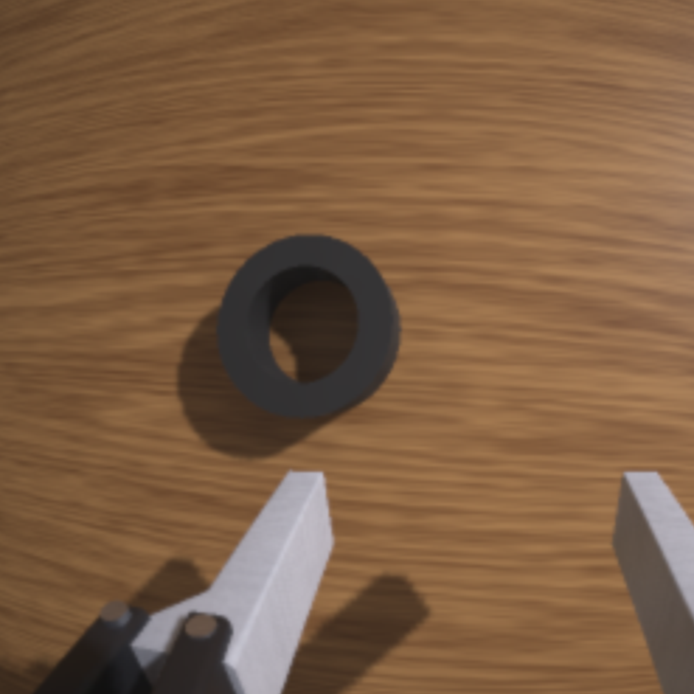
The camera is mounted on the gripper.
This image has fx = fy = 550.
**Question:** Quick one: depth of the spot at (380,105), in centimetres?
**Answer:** Measured from the camera, the spot at (380,105) is 17 cm away.

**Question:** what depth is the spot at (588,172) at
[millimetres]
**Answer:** In camera coordinates, the spot at (588,172) has a depth of 155 mm.

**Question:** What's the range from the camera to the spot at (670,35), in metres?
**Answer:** Seen from the camera, the spot at (670,35) lies at a depth of 0.15 m.

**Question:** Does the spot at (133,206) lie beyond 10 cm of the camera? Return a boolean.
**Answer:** True

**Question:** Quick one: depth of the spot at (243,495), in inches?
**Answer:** The spot at (243,495) has a depth from the camera of 7 in.

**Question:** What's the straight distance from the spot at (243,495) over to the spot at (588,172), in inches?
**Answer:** As the crow flies, the spot at (243,495) to the spot at (588,172) is 6 in.

